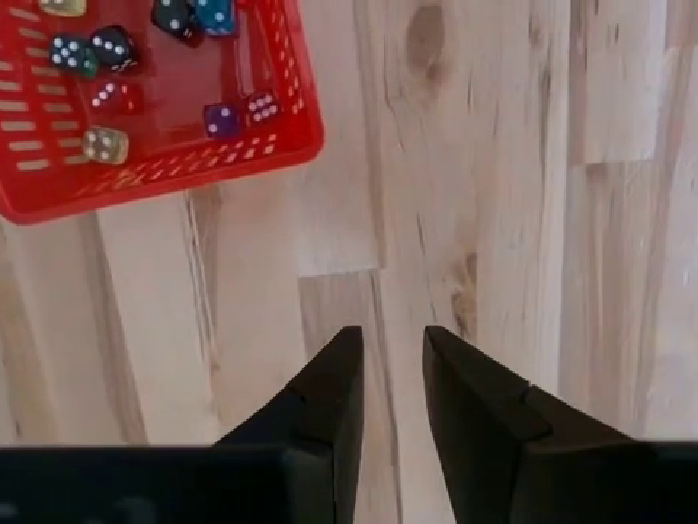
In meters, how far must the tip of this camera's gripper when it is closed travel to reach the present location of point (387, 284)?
0.126

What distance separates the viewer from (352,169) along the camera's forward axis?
0.219m

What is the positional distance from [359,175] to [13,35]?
14.4 cm

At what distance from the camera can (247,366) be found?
242 millimetres

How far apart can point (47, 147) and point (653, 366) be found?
0.308 meters

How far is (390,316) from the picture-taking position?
239 millimetres

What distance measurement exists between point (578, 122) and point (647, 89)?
35mm

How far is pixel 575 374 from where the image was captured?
252 mm

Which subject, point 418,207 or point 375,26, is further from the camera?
point 418,207

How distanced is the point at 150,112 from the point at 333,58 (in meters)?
0.083

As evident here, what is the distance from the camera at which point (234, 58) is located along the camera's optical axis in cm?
20.1

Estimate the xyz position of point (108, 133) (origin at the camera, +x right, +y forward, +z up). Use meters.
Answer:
(-0.100, 0.196, 0.053)

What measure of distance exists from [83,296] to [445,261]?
0.580 feet

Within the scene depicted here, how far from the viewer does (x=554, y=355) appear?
249 mm

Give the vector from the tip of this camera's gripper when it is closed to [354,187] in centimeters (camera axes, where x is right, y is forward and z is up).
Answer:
(-0.9, 11.2, 5.3)

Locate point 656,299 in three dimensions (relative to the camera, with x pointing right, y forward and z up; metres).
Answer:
(0.161, 0.244, -0.019)

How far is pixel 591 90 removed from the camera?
215 mm

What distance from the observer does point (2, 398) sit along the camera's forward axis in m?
0.240

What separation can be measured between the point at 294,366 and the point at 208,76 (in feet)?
0.468

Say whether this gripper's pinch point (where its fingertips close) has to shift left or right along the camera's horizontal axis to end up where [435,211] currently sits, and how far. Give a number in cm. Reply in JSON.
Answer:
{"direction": "right", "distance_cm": 3.0}

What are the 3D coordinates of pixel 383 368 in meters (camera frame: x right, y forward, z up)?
(0.018, 0.246, -0.055)

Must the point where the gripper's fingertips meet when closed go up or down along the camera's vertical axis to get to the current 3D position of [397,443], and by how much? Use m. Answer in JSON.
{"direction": "down", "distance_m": 0.080}

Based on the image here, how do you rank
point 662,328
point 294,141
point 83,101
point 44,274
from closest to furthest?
point 294,141 → point 83,101 → point 44,274 → point 662,328

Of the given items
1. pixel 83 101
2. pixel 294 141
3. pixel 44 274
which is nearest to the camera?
pixel 294 141

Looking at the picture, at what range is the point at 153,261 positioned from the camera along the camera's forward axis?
0.226 m

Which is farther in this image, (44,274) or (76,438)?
(76,438)

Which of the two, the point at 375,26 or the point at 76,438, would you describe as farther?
the point at 76,438
